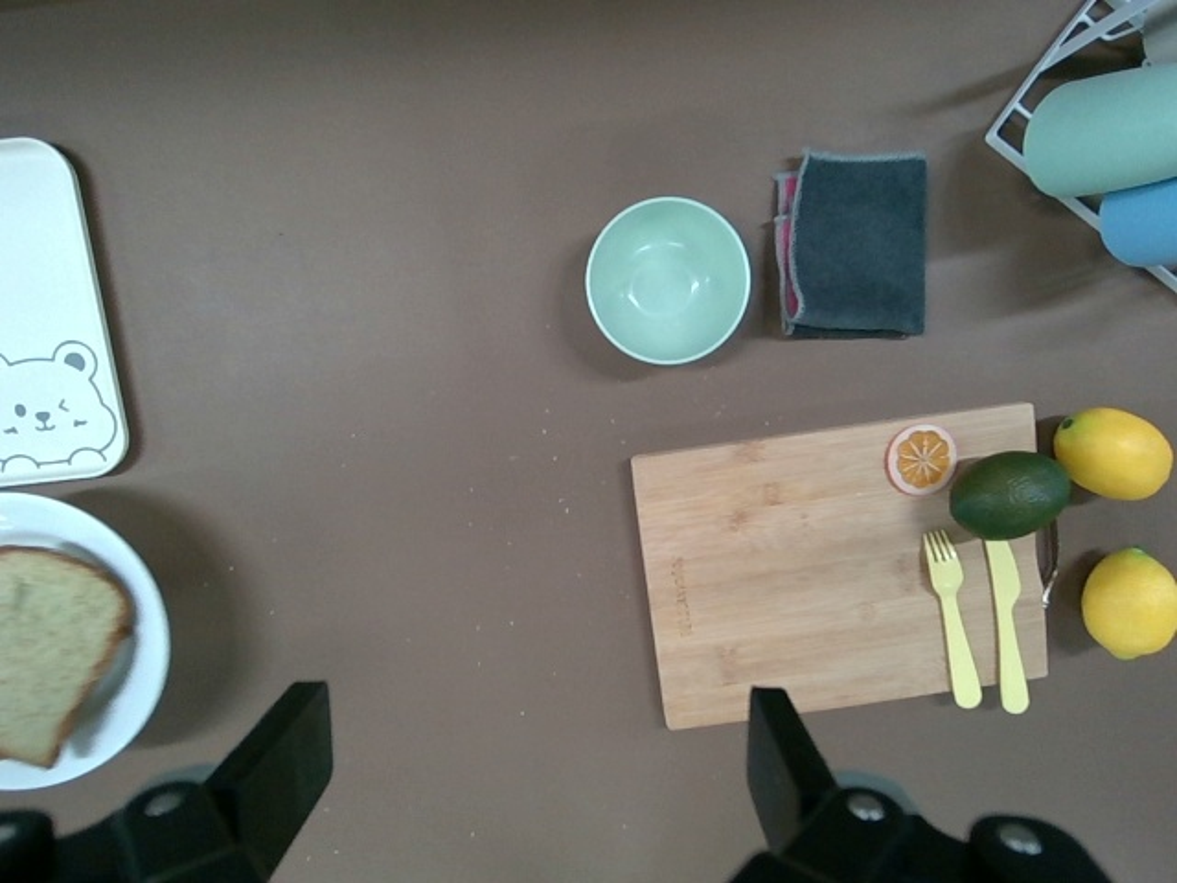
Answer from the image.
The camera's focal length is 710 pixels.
<question>narrower than 3 centimeters, the orange slice? Yes or no?</question>
<answer>no</answer>
<question>At what distance from the camera does the plate near x=124, y=698 appear? In cm, please. Tell me briefly.</question>
<answer>Estimated at 57.1 centimeters.</answer>
